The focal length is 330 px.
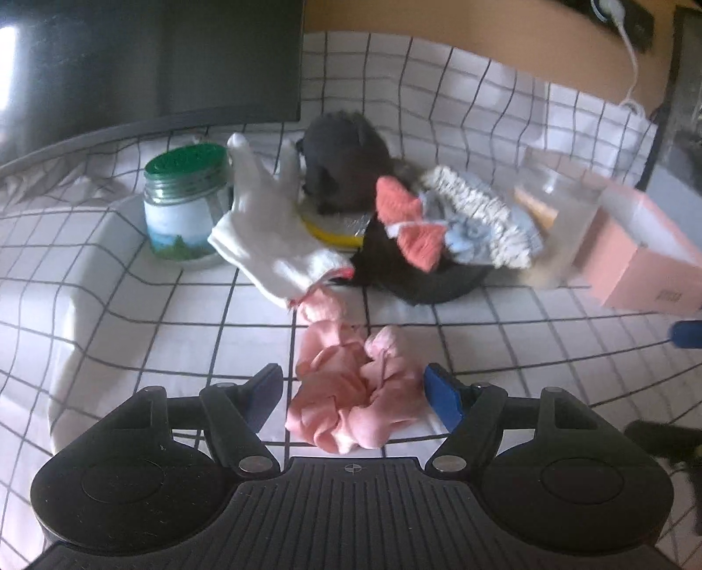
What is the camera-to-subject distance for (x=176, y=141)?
12.39 inches

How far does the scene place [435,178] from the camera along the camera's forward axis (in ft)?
0.879

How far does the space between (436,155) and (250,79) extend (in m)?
0.222

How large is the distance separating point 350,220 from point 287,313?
4.01 inches

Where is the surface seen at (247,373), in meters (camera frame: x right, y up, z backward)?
(-0.059, -0.046, -0.170)

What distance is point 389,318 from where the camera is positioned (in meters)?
0.210

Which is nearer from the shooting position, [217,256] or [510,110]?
[217,256]

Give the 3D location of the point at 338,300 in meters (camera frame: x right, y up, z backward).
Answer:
(-0.009, -0.006, -0.195)

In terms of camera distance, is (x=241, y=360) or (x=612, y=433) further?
(x=241, y=360)

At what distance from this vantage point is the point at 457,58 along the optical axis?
29.6 centimetres

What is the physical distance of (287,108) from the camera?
0.798 feet

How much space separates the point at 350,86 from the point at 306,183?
187mm

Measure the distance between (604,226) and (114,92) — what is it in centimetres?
48.0

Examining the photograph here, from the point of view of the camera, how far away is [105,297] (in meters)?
0.180

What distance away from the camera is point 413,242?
8.80 inches

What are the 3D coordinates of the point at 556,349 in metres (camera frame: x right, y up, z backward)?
(0.141, -0.042, -0.197)

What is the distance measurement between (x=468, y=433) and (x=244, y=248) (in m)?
0.166

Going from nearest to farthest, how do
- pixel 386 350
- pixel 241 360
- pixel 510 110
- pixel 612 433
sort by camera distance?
pixel 612 433 → pixel 386 350 → pixel 241 360 → pixel 510 110

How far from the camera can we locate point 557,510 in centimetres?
4.2

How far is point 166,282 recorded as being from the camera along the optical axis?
8.52 inches

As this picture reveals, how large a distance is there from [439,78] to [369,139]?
0.643 ft

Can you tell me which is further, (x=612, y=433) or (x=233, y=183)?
(x=233, y=183)

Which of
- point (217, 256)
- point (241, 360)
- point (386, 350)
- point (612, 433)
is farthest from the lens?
point (217, 256)
